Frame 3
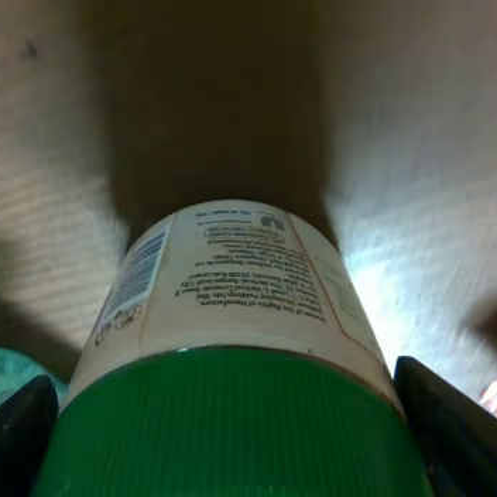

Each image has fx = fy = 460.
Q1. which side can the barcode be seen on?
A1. left

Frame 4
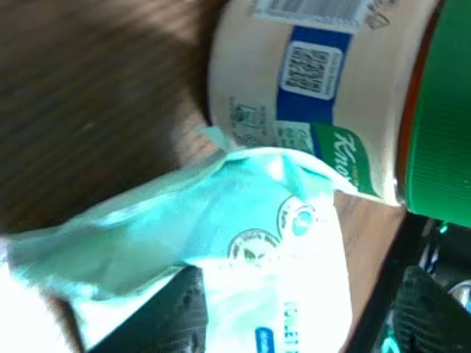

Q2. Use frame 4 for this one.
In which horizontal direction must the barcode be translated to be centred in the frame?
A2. left

